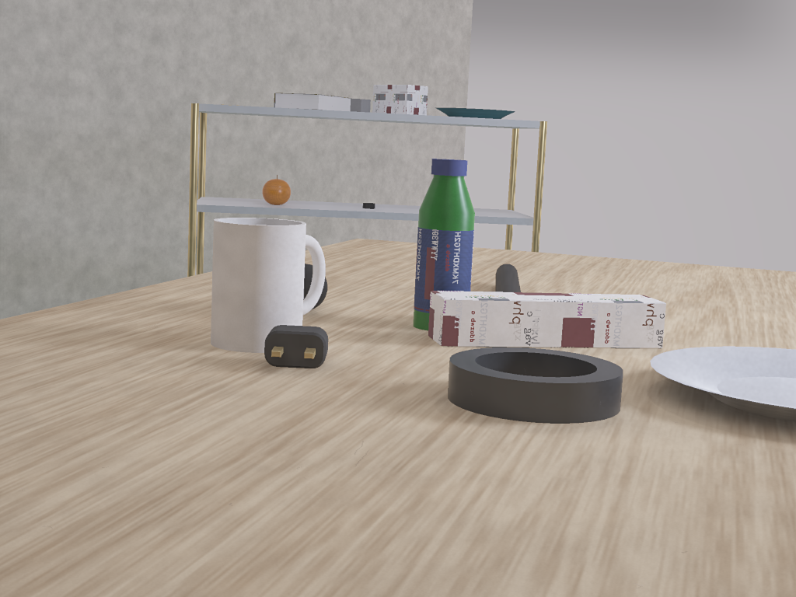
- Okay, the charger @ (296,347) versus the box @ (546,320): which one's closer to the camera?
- The charger.
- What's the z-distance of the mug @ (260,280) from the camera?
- ~31.7 in.
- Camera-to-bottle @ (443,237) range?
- ~36.5 in.
